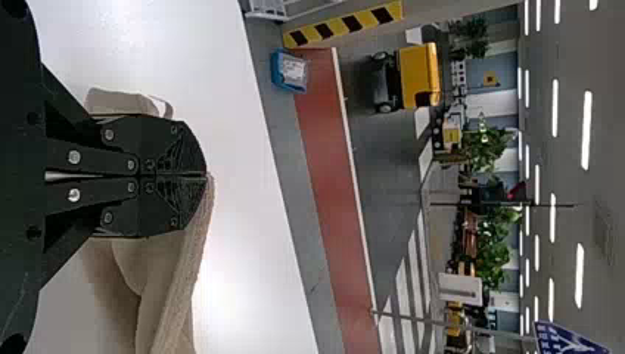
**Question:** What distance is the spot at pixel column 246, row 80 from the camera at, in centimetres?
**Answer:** 56.8

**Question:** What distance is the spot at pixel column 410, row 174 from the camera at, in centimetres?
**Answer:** 587.7

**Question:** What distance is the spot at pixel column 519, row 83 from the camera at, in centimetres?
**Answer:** 1205.6

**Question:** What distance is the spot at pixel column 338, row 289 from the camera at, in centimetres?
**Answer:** 284.1

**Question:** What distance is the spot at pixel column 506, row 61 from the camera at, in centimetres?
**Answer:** 1222.4

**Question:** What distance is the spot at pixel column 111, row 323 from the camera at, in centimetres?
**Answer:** 34.3

